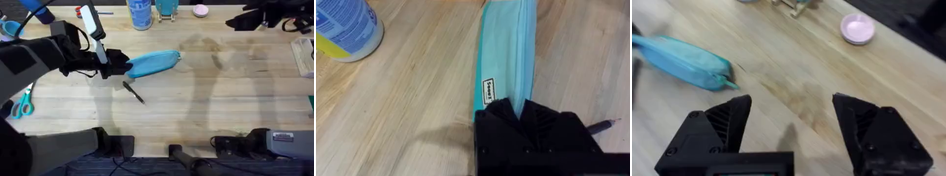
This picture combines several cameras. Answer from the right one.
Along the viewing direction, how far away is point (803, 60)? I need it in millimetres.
About 431 mm
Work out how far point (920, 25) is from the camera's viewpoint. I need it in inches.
About 51.5 in
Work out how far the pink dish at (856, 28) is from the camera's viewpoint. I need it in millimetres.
About 430 mm
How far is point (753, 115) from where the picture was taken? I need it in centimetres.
About 40.0 cm
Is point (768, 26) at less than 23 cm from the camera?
No
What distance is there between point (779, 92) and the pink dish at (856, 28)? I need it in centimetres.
About 24.0 cm
